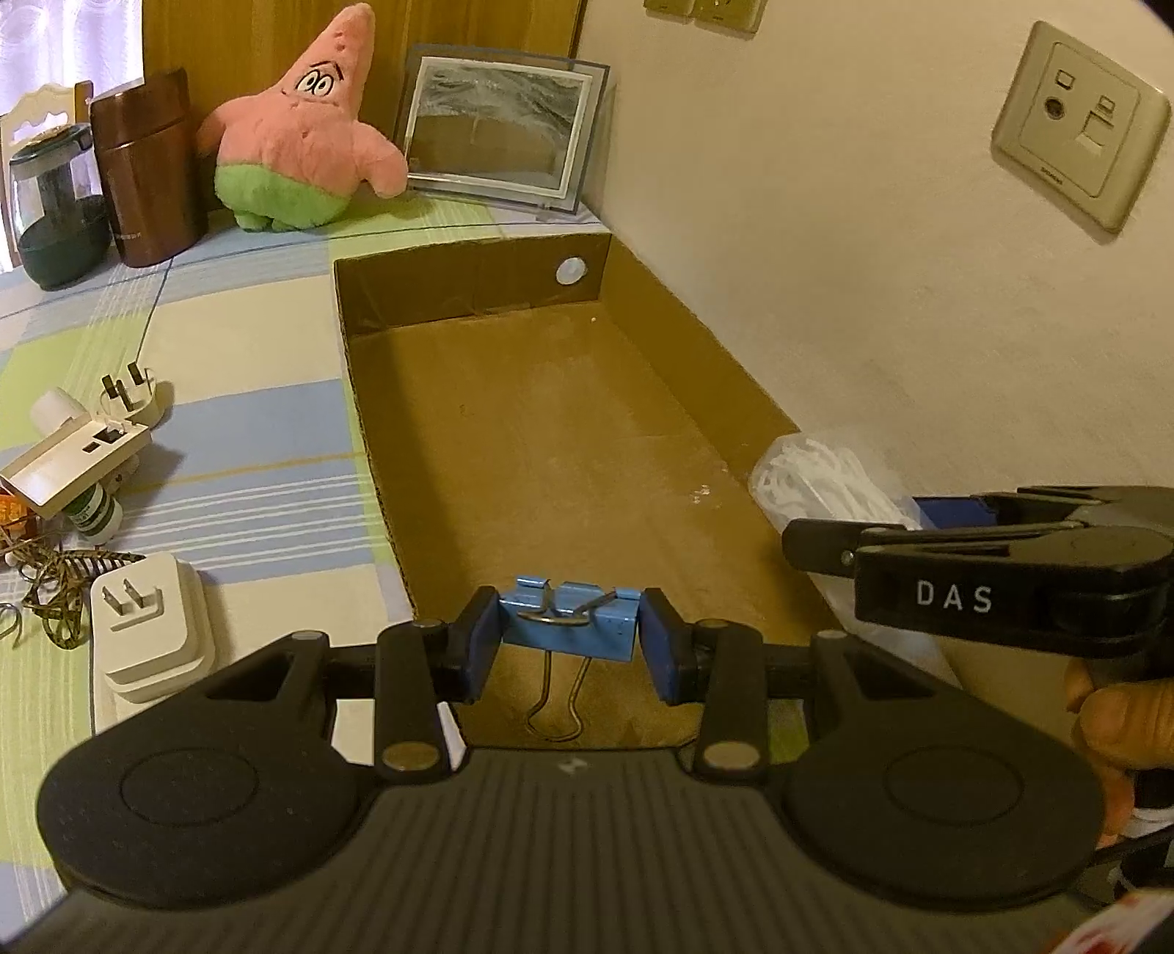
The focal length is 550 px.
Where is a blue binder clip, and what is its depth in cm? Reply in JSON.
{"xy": [572, 617], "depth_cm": 13.6}
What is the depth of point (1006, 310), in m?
0.21
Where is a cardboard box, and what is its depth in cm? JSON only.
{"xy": [548, 428], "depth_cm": 34.3}
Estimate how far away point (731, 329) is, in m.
0.43
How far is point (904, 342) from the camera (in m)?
0.28
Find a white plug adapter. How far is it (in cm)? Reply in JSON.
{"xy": [148, 610], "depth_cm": 18.8}
